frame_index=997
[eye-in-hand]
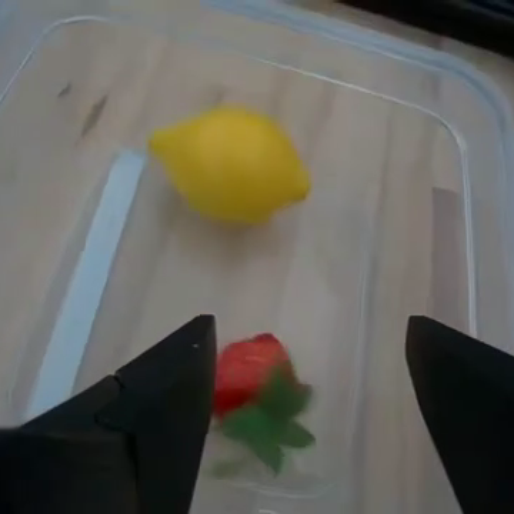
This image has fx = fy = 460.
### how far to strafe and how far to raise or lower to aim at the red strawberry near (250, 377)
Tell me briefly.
Roughly 0.7 inches to the left and 1.4 inches down.

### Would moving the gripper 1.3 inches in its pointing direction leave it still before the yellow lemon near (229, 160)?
Yes

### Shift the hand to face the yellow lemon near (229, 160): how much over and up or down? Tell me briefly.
Just 1.0 inches to the left and 1.3 inches up.

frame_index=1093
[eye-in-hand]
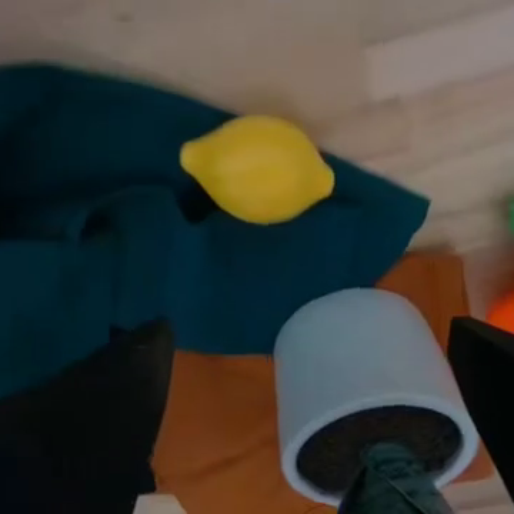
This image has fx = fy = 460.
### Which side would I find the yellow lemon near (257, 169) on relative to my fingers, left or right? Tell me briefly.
The answer is left.

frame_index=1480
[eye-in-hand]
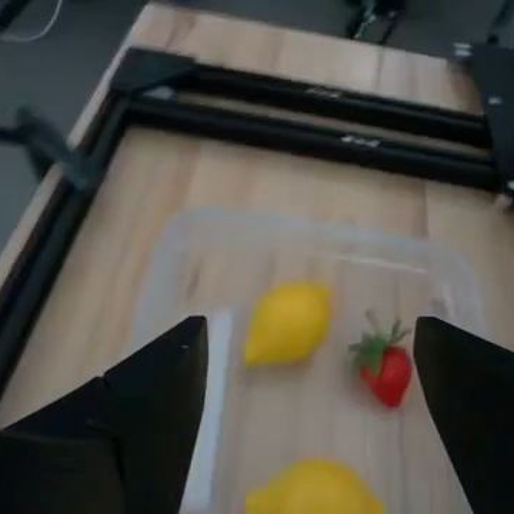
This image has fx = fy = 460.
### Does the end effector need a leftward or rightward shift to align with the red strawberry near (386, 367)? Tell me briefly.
The answer is right.

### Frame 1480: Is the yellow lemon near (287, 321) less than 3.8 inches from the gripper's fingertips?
No

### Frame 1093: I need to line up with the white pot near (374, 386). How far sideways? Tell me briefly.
Should be 1.3 inches to the right.

